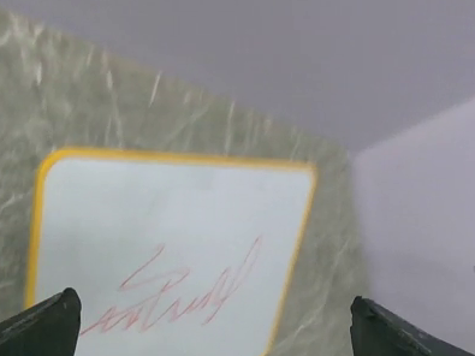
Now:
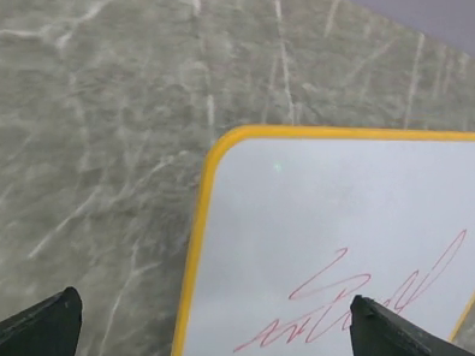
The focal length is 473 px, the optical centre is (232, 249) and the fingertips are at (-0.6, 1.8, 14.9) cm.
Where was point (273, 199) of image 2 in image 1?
[95, 204]
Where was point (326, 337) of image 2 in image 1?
[160, 325]
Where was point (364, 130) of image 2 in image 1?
[164, 154]
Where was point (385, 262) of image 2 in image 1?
[198, 260]
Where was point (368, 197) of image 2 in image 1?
[173, 206]
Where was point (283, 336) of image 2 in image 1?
[121, 322]
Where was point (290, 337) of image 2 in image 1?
[128, 323]
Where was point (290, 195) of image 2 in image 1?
[109, 202]
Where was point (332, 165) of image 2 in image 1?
[139, 179]
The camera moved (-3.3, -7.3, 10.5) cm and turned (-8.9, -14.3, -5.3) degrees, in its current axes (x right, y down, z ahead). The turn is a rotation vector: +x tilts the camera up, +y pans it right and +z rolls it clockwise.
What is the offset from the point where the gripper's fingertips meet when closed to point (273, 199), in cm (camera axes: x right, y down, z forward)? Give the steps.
In image 1: (95, 204)
Lens distortion: small
Without the rotation = (95, 204) rotated by (8.9, 14.3, 5.3) degrees = (223, 124)
Parallax in y = 124 - 199 = -75 px
Pixels from centre = 124 - 249 = -125 px
Depth = (focal length * move down - pixels from centre * move ahead) / parallax = (473 * (-7.3) - (-125) * 10.5) / (-75) = (-3452.9 - (-1312.5)) / (-75) = -2140.4 / (-75) = 28.5 cm
Right of the camera = (x - centre x) * depth / focal length = (273 - 232) * 28.5 / 473 = 2.5 cm
Down from the camera = (y - centre y) * depth / focal length = (199 - 249) * 28.5 / 473 = -3.0 cm
From the fingertips = (right, down, depth) - fingertips = (2.5, -3.0, 28.5) - (-0.6, 1.8, 14.9) = (3.1, -4.8, 13.6) cm
Is that point where the fingertips would close? no
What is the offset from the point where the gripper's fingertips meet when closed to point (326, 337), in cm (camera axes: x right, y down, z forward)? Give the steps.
In image 1: (160, 325)
Lens distortion: small
Without the rotation = (160, 325) rotated by (8.9, 14.3, 5.3) degrees = (276, 249)
Parallax in y = 249 - 337 = -88 px
Pixels from centre = 249 - 249 = 0 px
Depth = (focal length * move down - pixels from centre * move ahead) / parallax = (473 * (-7.3) - 0 * 10.5) / (-88) = (-3452.9 - 0) / (-88) = -3452.9 / (-88) = 39.2 cm
Right of the camera = (x - centre x) * depth / focal length = (326 - 232) * 39.2 / 473 = 7.8 cm
Down from the camera = (y - centre y) * depth / focal length = (337 - 249) * 39.2 / 473 = 7.3 cm
From the fingertips = (right, down, depth) - fingertips = (7.8, 7.3, 39.2) - (-0.6, 1.8, 14.9) = (8.4, 5.5, 24.3) cm
Is that point where the fingertips would close? no
